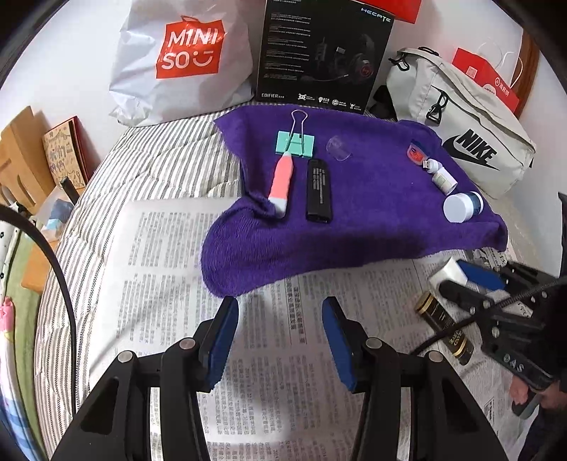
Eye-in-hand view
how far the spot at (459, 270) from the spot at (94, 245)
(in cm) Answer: 33.1cm or so.
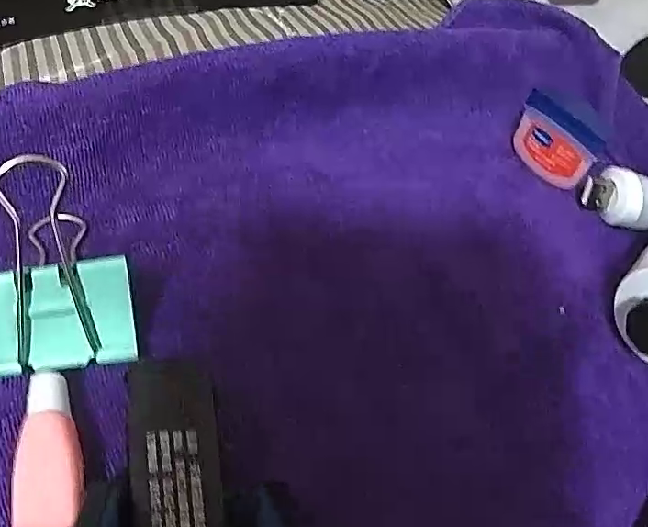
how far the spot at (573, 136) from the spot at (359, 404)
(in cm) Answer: 14.0cm or so.
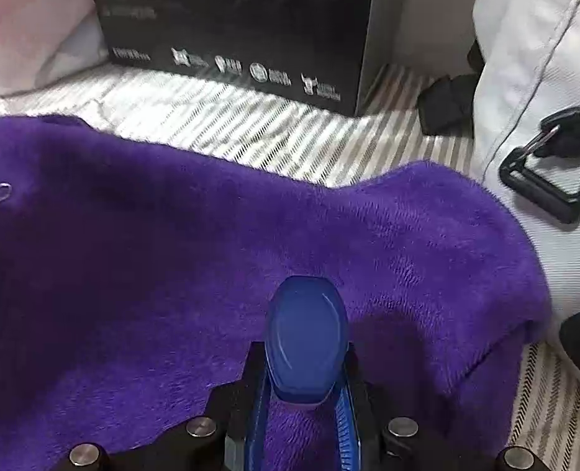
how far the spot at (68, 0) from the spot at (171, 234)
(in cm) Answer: 22.3cm or so.
